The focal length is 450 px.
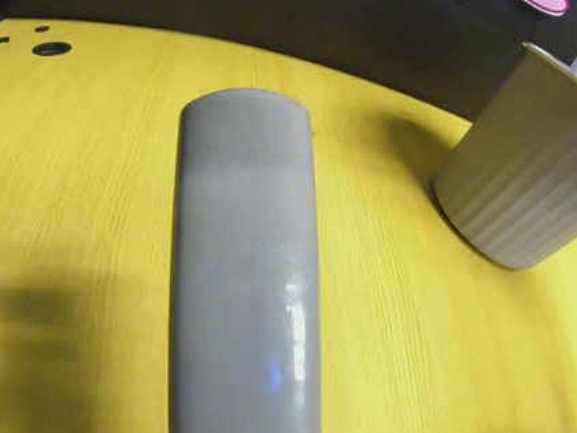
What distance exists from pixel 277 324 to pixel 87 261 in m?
0.246

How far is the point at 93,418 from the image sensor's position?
22.0 cm

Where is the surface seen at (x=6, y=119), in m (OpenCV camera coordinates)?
(-0.285, -0.134, 0.384)

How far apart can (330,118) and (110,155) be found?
0.294 meters

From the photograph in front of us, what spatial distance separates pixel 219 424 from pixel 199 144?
0.085 m

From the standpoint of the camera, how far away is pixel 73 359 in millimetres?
244

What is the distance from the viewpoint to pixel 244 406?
3.61 inches

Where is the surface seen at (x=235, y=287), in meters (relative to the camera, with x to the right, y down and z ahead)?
(-0.013, 0.019, 0.105)

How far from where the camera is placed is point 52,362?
0.777 feet

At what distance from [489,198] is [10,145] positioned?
0.487 m

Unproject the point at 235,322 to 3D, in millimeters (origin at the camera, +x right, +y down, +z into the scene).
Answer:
(-13, 29, 101)

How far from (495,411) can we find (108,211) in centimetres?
39.3

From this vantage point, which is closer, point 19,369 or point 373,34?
point 19,369

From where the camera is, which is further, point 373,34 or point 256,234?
point 373,34

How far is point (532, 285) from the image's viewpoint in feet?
1.587

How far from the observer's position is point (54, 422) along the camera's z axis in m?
0.209

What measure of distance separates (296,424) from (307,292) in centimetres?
3.7

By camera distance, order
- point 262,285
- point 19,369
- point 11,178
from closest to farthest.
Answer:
point 262,285, point 19,369, point 11,178

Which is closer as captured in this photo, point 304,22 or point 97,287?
point 97,287

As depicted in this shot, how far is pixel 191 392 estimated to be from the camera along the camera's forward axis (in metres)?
0.092

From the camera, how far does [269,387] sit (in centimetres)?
9.5

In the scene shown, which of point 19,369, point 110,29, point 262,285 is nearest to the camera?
point 262,285

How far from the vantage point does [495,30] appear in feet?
1.816
